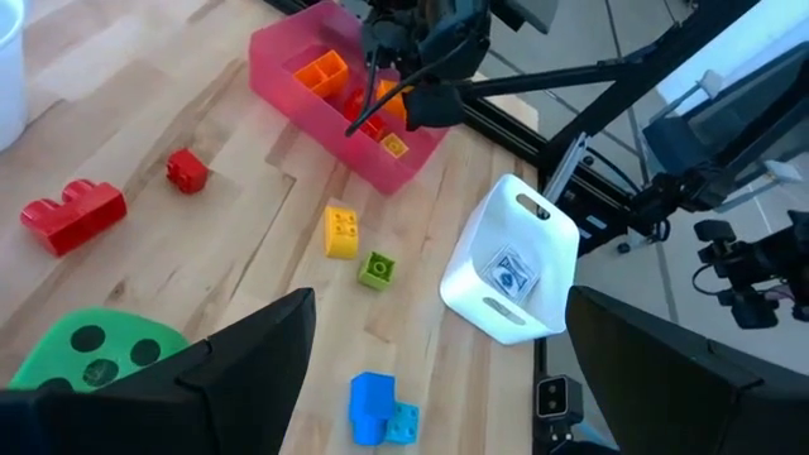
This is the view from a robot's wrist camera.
### If the arm adds an item to the right end of the row formed by the yellow brick seen at (341, 228) and the green black-dotted plastic die seen at (103, 341), which one does it go next to, the yellow brick seen at (341, 228) or the green black-dotted plastic die seen at (103, 341)?
A: the green black-dotted plastic die B: the yellow brick
B

### To set a block down between the green black-dotted plastic die seen at (103, 341) and the yellow brick seen at (341, 228) in the image, which side of the green black-dotted plastic die seen at (103, 341) should it go on, right or left?
A: left B: right
B

### If the image is read out row by row starting from the top, is the green black-dotted plastic die seen at (103, 341) reached after the yellow brick seen at (341, 228)?
A: yes B: no
A

